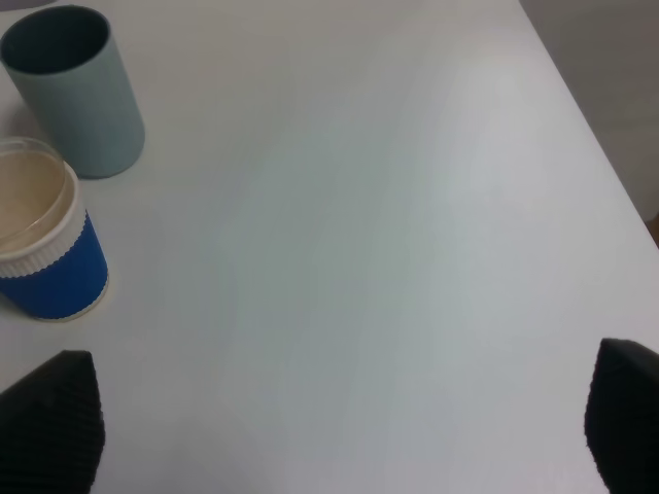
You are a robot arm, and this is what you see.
Query: Tell me the distance from the camera to the teal cup at x=75, y=93. Answer in inches. Answer in JSON.
Result: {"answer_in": 15.3}
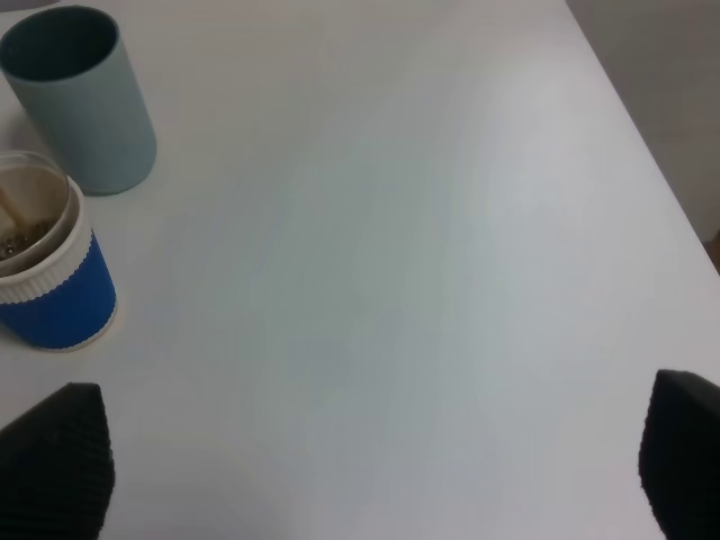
Query: Tell me the distance from the camera to the blue cup at x=44, y=281. Answer in inches. Answer in JSON.
Result: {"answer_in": 12.8}
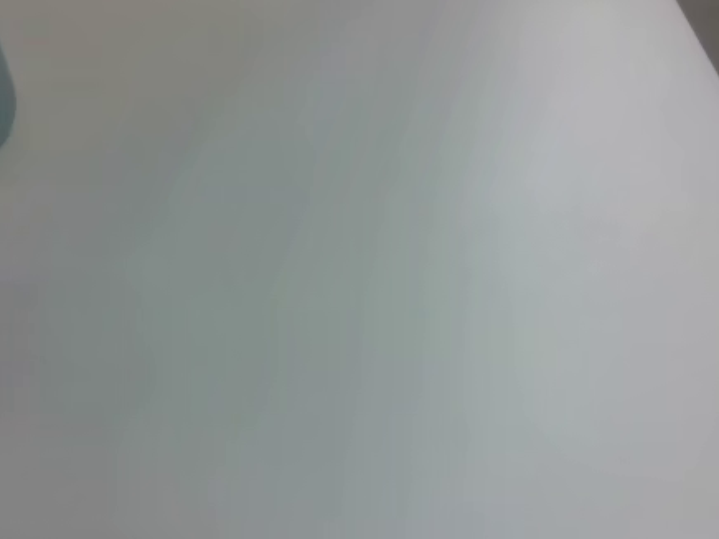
Query: Tell me the distance from the camera to pixel x=220, y=290. Answer in inches. Answer in JSON.
Result: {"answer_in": 16.1}
